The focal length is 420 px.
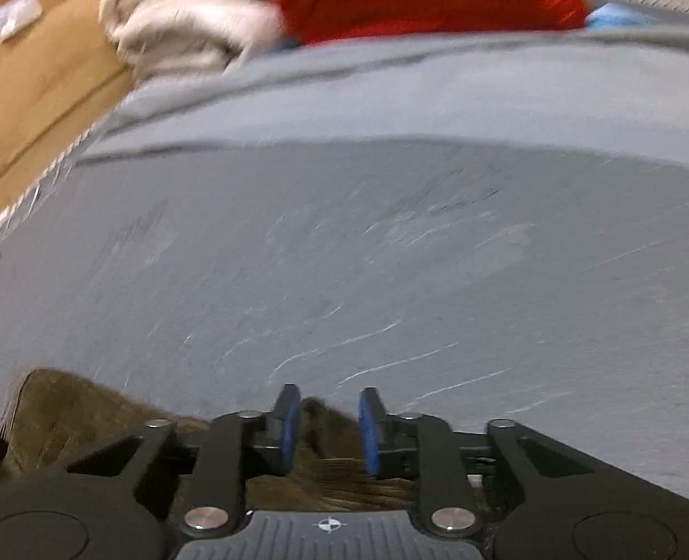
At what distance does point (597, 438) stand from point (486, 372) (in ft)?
0.294

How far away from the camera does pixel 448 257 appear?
34.3 centimetres

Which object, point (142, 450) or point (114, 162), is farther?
point (114, 162)

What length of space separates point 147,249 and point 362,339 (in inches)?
13.15

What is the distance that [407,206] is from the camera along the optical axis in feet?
1.315

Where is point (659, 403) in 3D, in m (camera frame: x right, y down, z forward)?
(0.206, 0.077, 0.206)

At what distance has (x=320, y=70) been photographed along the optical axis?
0.689 metres

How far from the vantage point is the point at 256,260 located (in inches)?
16.23

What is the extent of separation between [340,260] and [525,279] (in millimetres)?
162

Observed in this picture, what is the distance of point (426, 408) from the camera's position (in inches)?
10.28

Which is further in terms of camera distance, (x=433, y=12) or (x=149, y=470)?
(x=433, y=12)

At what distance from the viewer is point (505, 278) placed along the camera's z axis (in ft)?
1.021

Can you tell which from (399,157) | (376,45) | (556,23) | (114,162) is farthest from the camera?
(114,162)

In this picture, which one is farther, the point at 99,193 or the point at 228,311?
the point at 99,193

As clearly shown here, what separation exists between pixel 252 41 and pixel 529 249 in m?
0.756

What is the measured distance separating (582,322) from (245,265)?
0.312m

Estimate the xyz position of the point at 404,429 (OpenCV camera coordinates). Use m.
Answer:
(0.014, 0.035, 0.094)

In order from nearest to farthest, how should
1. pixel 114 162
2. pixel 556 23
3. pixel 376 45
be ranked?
pixel 556 23
pixel 376 45
pixel 114 162

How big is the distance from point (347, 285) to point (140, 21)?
981mm

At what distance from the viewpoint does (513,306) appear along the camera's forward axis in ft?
0.958

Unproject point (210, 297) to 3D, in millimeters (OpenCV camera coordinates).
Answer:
(-132, 17, 397)

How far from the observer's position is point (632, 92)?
0.416 meters

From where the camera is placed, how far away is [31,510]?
4.6 centimetres
